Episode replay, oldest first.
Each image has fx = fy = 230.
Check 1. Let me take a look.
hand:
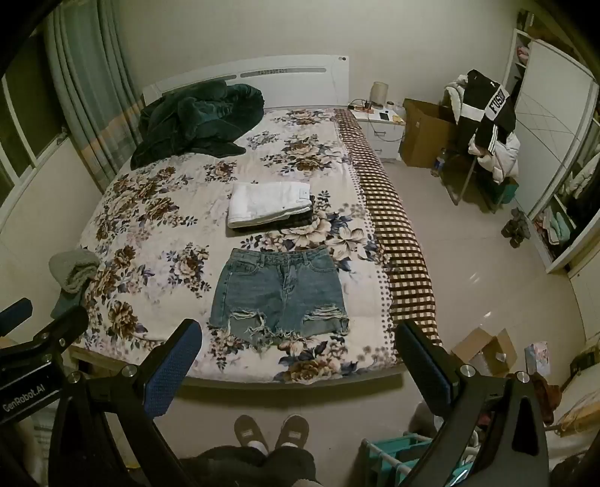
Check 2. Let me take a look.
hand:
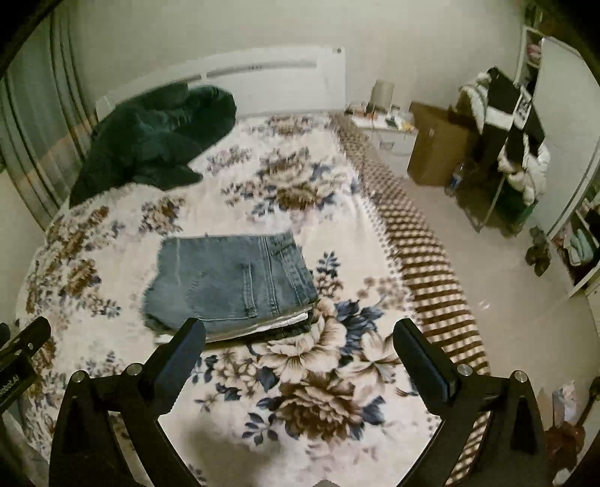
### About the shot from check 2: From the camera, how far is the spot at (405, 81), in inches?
That's 47.9 inches.

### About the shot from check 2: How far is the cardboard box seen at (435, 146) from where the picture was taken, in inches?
Maybe 50.1 inches.

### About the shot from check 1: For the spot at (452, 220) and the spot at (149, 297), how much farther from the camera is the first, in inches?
Around 32.2 inches deeper.

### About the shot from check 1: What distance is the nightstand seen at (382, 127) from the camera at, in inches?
Looks like 63.6 inches.

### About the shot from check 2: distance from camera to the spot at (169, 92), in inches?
35.7 inches, roughly.

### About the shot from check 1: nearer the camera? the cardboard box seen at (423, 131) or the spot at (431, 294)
The spot at (431, 294) is the nearer one.

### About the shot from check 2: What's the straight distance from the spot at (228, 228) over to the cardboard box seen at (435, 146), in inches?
58.6 inches

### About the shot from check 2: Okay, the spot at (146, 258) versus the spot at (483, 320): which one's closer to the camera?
The spot at (146, 258) is closer to the camera.

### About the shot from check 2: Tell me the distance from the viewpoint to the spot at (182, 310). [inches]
Approximately 14.3 inches.

